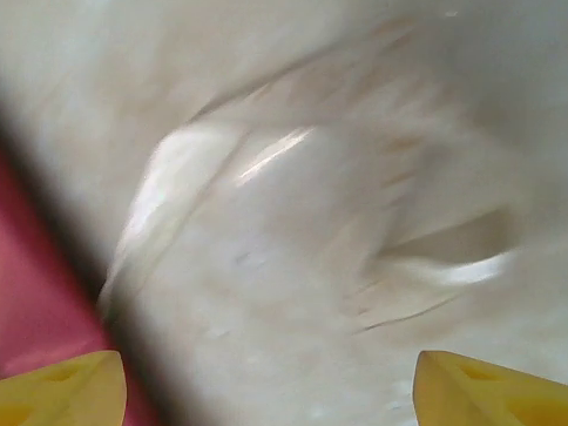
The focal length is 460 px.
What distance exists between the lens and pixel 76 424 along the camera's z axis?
0.072 meters

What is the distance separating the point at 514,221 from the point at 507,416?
73 millimetres

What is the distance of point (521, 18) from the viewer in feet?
0.345

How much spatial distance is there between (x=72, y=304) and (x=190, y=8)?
0.432 ft

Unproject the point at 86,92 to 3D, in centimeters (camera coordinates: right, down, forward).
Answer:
(-7.4, -4.5, 16.9)

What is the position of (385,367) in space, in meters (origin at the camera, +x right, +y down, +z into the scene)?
(0.037, 0.057, 0.173)

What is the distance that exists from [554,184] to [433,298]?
0.168 ft

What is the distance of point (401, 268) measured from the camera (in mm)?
150

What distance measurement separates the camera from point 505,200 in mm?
126

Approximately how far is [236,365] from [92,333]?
0.065 meters

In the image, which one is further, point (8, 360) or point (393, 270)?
point (8, 360)

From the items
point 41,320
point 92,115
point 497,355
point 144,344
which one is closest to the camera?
point 497,355

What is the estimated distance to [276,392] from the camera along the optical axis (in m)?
0.207

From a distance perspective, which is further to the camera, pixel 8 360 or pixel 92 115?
pixel 8 360

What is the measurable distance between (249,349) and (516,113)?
0.140m

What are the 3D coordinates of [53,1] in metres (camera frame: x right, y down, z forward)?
(-0.081, -0.074, 0.155)

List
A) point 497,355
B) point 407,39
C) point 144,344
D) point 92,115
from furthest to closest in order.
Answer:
point 144,344, point 92,115, point 497,355, point 407,39

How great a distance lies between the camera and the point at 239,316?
0.192m

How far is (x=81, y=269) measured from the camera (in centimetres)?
22.5

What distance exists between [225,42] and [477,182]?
0.083m

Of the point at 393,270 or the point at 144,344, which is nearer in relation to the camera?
the point at 393,270

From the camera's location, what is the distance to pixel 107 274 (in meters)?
0.217

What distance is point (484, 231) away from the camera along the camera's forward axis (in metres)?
0.133
